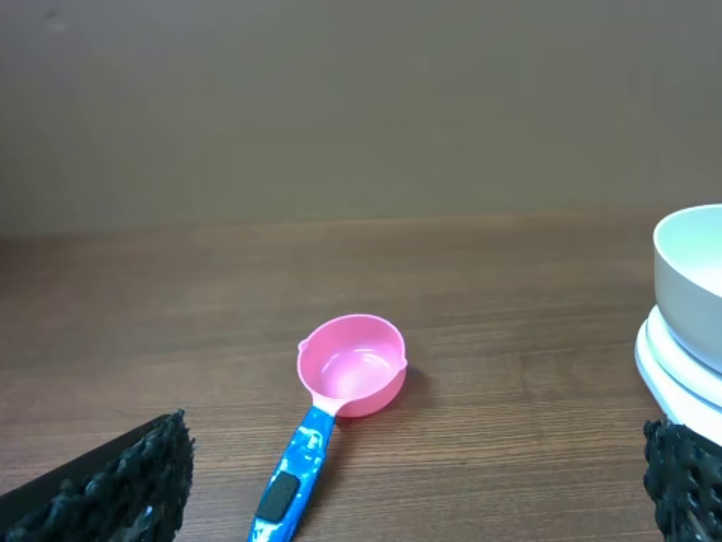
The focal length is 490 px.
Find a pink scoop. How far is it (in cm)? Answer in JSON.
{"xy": [354, 362], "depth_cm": 35.9}
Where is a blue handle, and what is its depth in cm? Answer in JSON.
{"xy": [289, 487], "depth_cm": 26.5}
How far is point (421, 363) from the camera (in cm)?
37.7
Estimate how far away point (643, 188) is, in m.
0.621
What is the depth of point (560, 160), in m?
0.599
